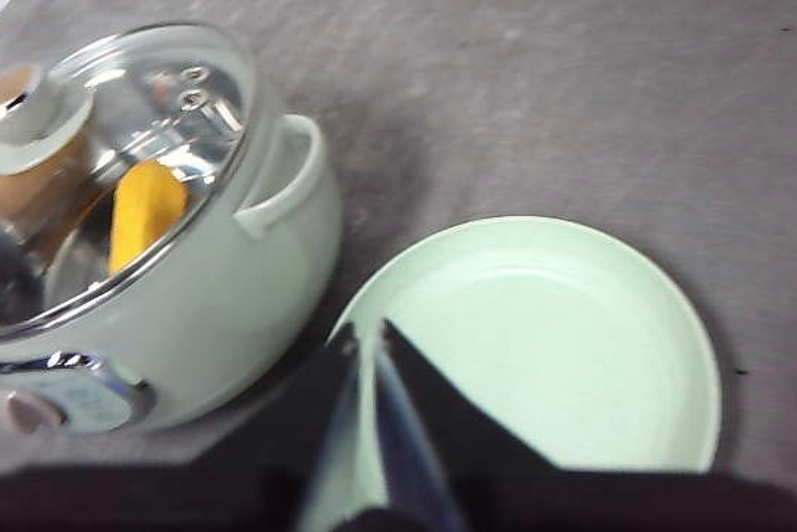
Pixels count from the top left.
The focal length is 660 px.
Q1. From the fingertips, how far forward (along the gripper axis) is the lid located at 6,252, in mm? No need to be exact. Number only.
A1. 272

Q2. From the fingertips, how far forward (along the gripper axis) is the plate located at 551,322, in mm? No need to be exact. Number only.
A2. 198

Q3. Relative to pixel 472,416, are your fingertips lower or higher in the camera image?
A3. higher

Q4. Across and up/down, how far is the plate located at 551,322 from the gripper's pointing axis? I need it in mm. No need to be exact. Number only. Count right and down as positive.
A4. 100, 115

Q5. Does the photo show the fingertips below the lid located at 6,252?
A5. yes

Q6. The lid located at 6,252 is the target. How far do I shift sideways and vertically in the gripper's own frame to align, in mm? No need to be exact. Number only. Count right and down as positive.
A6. -231, 107

